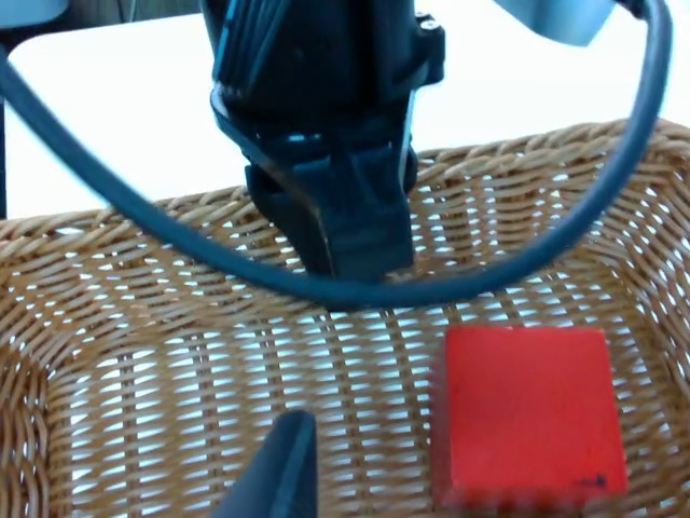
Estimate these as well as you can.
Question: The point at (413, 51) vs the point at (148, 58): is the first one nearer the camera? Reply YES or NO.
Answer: YES

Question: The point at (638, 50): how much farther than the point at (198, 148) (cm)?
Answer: 9.6 centimetres

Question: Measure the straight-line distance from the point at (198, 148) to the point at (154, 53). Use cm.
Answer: 11.9 centimetres

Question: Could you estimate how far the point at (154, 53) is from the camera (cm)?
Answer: 61.2 centimetres

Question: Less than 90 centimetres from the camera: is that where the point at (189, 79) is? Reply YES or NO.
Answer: YES

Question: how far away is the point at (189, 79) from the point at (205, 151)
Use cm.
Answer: 8.4 centimetres

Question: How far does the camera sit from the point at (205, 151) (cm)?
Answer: 56.3 centimetres

